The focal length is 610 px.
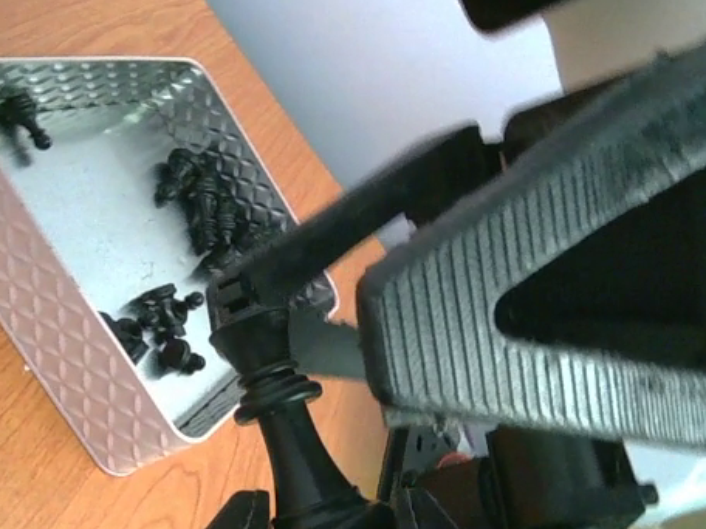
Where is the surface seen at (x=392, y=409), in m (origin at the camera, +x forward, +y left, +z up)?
(0.063, -0.004, -0.015)

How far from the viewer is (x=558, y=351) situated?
0.228 ft

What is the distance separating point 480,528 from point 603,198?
1.133ft

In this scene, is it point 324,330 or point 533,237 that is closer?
point 533,237

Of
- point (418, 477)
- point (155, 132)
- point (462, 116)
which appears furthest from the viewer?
point (462, 116)

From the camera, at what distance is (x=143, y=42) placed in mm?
409

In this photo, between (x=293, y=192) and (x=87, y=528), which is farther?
(x=293, y=192)

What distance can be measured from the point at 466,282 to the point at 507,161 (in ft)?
0.271

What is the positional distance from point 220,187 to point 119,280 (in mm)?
103

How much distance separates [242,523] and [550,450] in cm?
31.0

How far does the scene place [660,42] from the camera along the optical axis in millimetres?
136

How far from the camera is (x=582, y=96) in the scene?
12.3 cm

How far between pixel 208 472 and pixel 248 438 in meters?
0.038

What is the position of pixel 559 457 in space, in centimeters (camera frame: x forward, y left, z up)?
(34.5, -11.8, -11.1)

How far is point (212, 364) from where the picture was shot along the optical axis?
32.6 centimetres

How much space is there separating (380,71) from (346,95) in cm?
3.9

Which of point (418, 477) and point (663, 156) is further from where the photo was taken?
point (418, 477)

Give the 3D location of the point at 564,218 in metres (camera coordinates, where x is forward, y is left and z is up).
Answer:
(0.070, -0.024, 0.005)

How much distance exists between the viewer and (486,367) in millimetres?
66

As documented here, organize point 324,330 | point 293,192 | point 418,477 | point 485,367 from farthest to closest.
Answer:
1. point 293,192
2. point 418,477
3. point 324,330
4. point 485,367

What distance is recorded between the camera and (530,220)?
68 millimetres

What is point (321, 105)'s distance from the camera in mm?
608

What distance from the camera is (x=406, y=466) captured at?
1.416 feet
